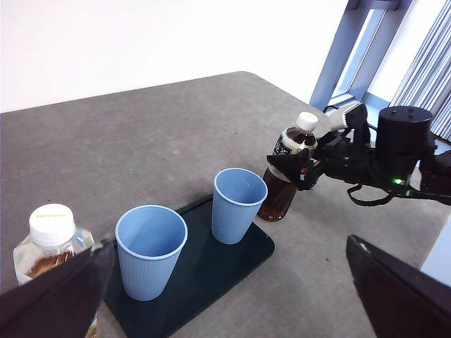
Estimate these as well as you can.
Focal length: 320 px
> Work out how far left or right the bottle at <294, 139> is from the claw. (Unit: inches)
Roughly 3.9 inches to the right for the bottle at <294, 139>.
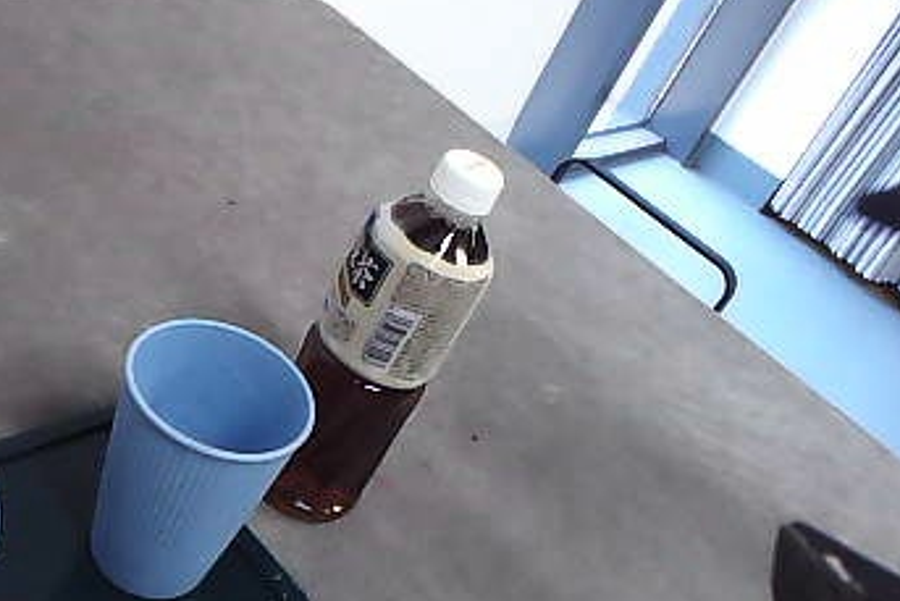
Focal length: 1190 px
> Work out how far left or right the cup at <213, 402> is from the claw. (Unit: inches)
Roughly 2.4 inches to the left for the cup at <213, 402>.
